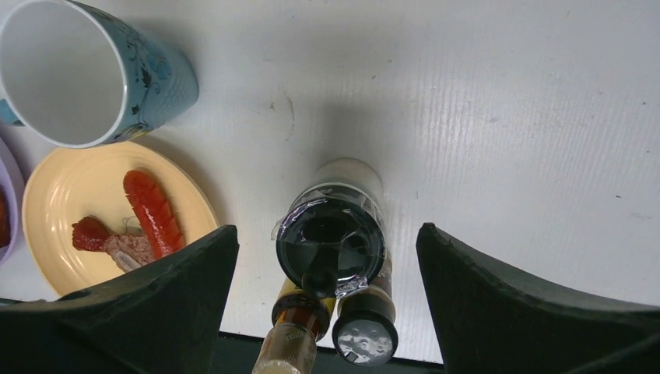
After mirroring the image top-to-bottom, on which side of the gripper, right or left, would the red sausage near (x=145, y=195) sit?
A) right
B) left
B
Splitting the photo into two halves along a vertical line through the gripper, is the red sausage found in the left or right part?
A) right
B) left
B
